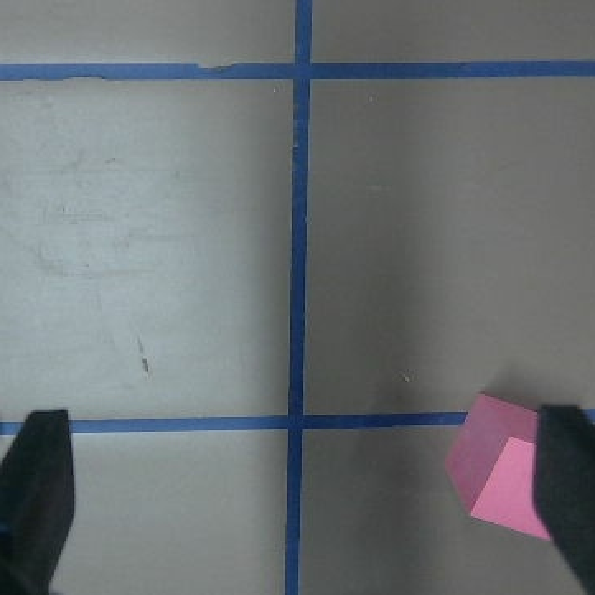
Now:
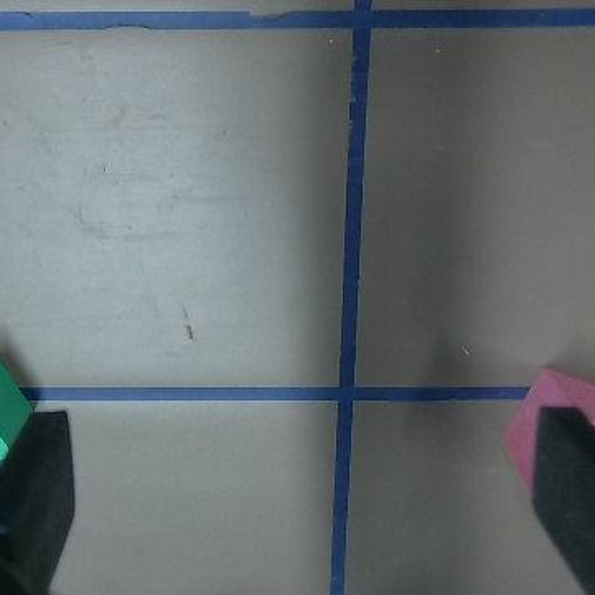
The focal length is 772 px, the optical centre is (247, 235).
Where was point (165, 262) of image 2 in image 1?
[121, 298]
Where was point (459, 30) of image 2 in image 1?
[390, 81]
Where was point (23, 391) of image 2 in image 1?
out of view
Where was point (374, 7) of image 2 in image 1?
[313, 60]
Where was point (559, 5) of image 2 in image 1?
[480, 59]
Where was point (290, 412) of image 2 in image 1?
[243, 441]
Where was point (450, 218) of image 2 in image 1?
[388, 253]
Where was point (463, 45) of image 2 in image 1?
[395, 94]
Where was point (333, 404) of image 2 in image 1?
[284, 432]
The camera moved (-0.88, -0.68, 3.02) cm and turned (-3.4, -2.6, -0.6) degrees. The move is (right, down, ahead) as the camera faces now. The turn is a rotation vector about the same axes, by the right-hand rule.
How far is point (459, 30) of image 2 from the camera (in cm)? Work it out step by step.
Same point in image 1: (390, 81)
Lens distortion: small
Corrected for the turn = (390, 81) rotated by (3.4, 2.6, 0.6) degrees = (431, 33)
Shift in x = 431 - 459 = -28 px
Pixels from centre = 431 - 247 = 184 px
Depth = (focal length * move right - pixels from centre * move ahead) / shift = (772 * (-0.88) - 184 * 3.02) / (-28) = (-679.36 - 555.68) / (-28) = -1235.04 / (-28) = 44.1 cm
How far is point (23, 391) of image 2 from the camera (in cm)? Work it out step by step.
Same point in image 1: out of view, so can't triangulate
Depth by eye ≈ 51.0 cm
